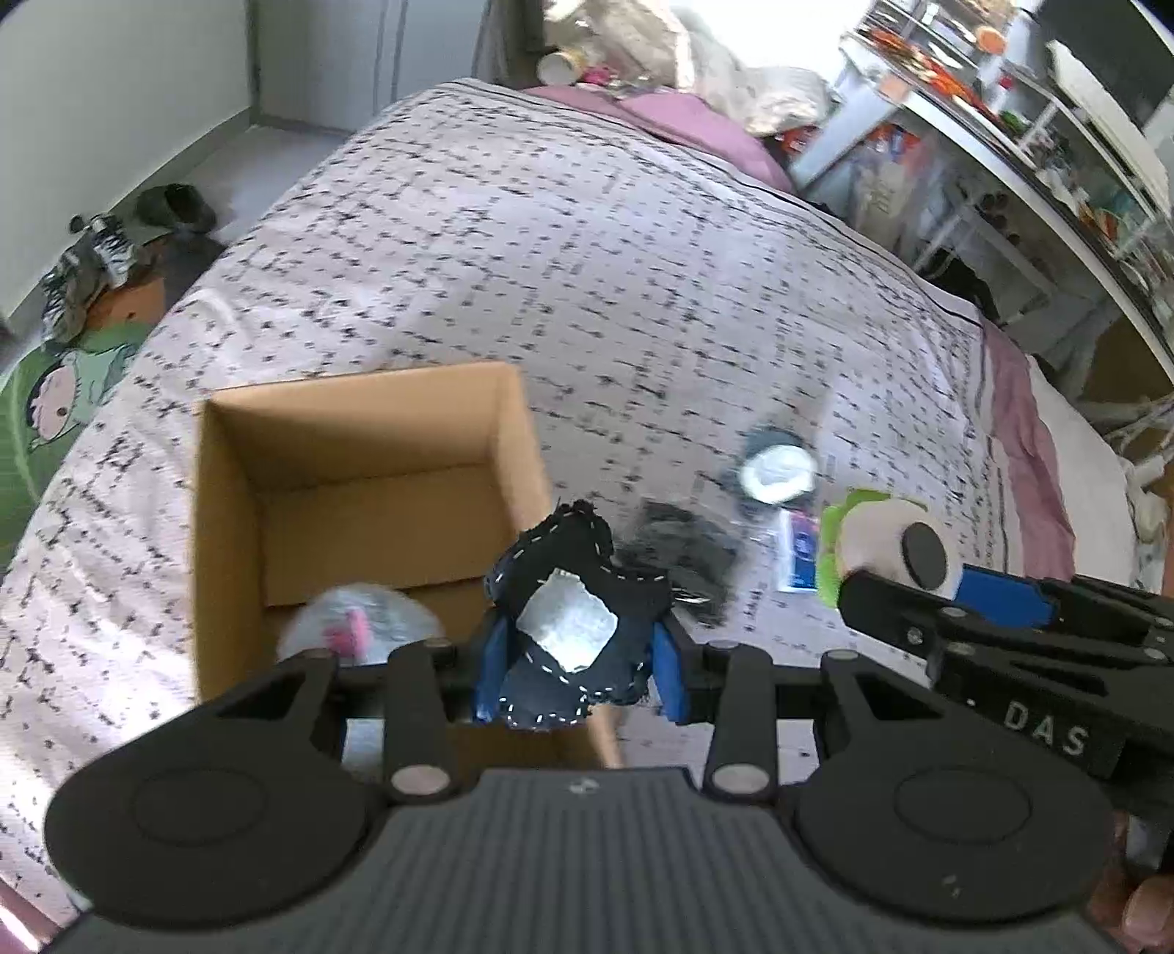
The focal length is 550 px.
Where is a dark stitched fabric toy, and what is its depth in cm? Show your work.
Location: (577, 580)
Opposite edges: (570, 503), (589, 703)
Span in pixels = √((589 - 570)² + (703 - 503)²) = 201 px
Real span ≈ 5.6 cm
Distance from the camera = focal length × real span / span in pixels = 550 × 5.6 / 201 = 15.3 cm
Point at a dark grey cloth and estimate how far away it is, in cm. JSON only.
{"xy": [683, 547], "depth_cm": 30.1}
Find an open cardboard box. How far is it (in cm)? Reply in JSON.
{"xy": [353, 470], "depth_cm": 29.2}
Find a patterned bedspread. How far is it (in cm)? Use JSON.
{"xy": [588, 257], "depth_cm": 43.9}
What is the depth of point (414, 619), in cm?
22.8
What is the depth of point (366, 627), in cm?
21.6
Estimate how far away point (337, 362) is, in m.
0.338
